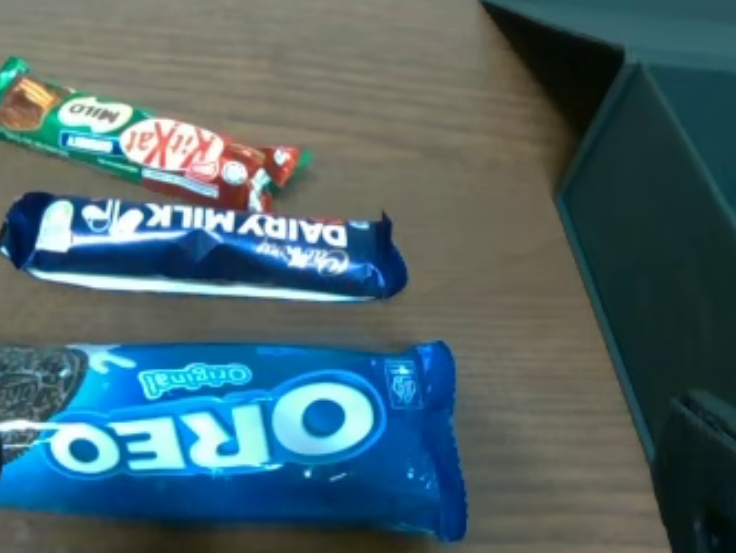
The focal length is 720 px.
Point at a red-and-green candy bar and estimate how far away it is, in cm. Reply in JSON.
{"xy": [191, 162], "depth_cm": 28.1}
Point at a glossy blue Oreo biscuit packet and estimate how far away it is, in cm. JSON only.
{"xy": [155, 432], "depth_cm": 18.6}
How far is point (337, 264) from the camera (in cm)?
26.1
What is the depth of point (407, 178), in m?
0.324
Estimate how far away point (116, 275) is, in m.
0.253
